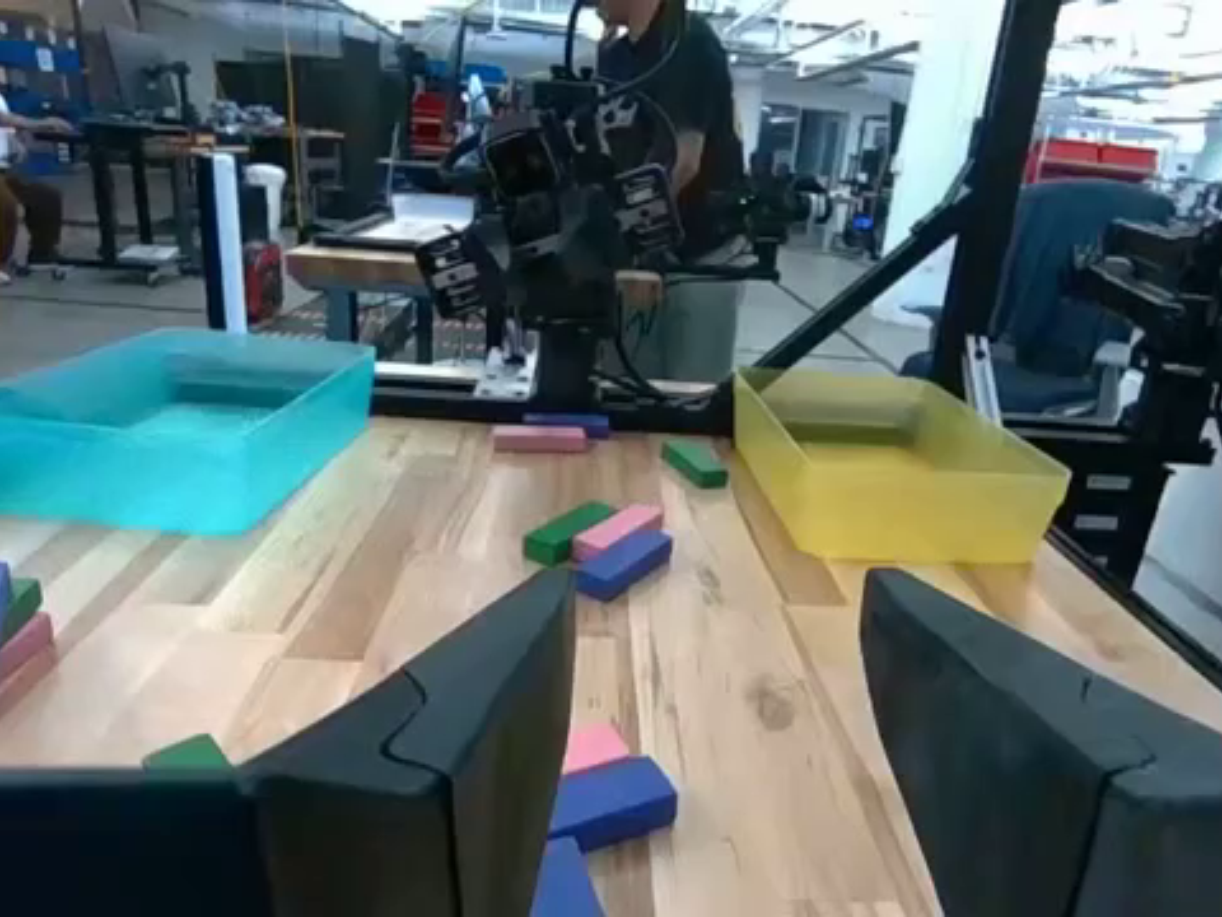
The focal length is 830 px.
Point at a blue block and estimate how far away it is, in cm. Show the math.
Pixel: (617, 798)
Endpoints: (598, 767), (619, 840)
Apparent span = √((619 - 598)² + (840 - 767)²) = 76 px
Actual span ≈ 2.7 cm
Distance from the camera = focal length · actual span / apparent span = 830 · 2.7 / 76 = 29.5 cm
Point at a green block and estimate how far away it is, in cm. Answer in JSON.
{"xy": [543, 538], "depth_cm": 50.9}
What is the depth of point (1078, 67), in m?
4.213
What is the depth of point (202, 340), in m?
0.703
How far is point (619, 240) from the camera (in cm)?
56.9
